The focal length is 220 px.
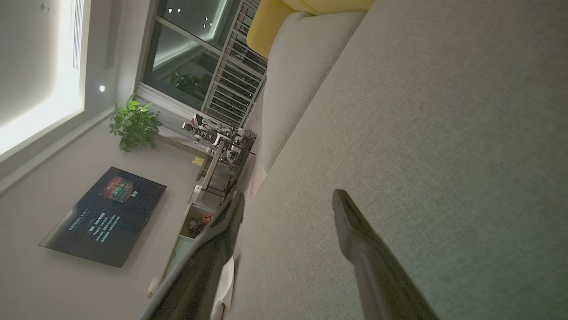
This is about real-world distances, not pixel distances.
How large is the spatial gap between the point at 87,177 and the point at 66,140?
2.309ft

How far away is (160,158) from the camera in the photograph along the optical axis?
11.708 feet

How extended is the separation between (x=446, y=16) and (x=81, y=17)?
363.4cm

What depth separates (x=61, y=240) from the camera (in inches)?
81.33

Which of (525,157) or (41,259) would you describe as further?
(41,259)

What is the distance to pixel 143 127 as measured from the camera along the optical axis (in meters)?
3.434

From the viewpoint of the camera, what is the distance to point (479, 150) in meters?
0.135

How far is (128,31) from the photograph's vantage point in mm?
3212

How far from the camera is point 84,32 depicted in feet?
8.094

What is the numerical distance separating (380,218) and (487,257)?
0.075 meters

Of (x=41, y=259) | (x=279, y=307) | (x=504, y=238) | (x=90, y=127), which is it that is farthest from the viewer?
(x=90, y=127)

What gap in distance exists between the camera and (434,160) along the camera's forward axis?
0.159 m

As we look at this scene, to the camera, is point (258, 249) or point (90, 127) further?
point (90, 127)

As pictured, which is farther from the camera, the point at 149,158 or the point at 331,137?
the point at 149,158

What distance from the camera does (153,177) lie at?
10.584ft

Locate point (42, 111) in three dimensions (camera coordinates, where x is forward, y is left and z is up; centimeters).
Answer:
(245.2, 287.3, 79.1)

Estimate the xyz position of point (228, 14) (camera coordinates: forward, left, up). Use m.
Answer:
(3.396, 0.878, 2.586)

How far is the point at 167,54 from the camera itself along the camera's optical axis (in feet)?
12.459

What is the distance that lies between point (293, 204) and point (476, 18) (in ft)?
0.866

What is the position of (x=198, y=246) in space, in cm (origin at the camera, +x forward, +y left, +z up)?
(7.4, 2.9, -2.3)

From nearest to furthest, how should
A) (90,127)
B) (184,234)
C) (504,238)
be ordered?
(504,238) < (184,234) < (90,127)

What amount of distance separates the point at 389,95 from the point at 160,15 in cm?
456.7

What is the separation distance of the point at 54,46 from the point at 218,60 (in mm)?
2180
